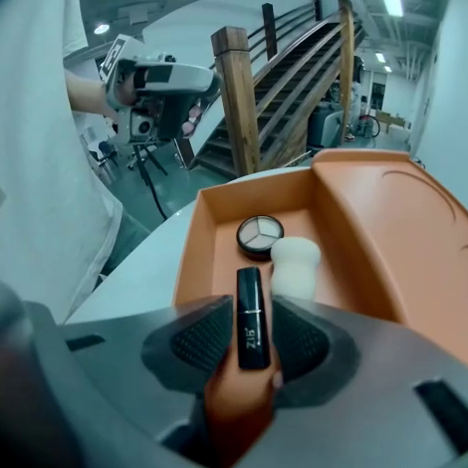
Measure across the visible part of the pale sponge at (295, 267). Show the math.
Actual size ≈ 3.3 cm
Endpoints: (273, 265), (317, 269)
Size in the image = √((317 − 273)² + (269 − 265)²) = 44 px
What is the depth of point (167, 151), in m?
2.85
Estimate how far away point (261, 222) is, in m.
0.16
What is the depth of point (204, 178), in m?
1.89
